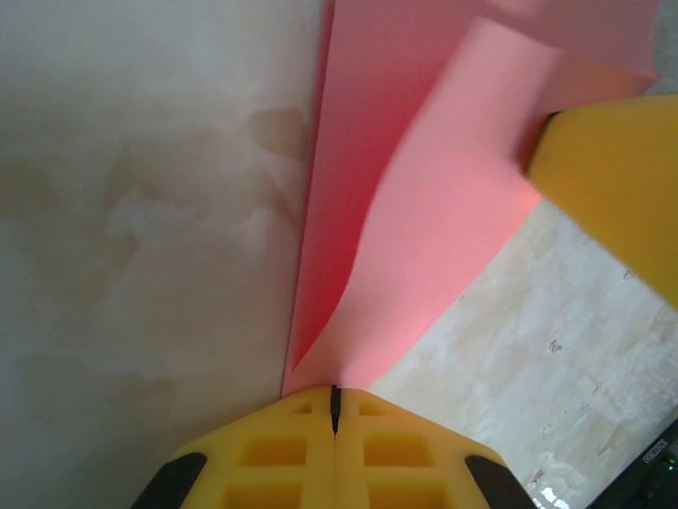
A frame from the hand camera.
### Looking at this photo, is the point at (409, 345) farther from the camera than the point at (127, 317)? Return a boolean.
True

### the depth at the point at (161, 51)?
About 5.2 centimetres.

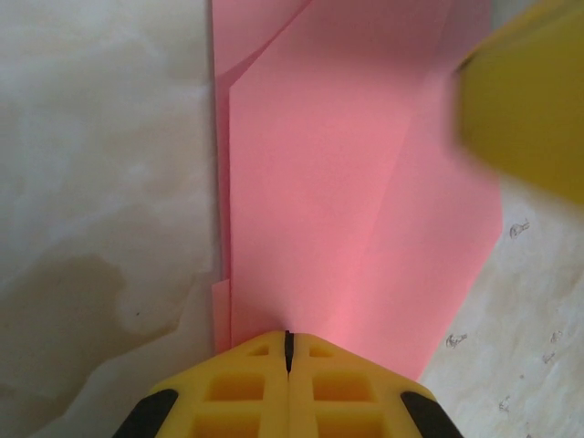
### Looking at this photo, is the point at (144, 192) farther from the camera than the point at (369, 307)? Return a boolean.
False

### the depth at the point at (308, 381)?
About 6.8 centimetres.

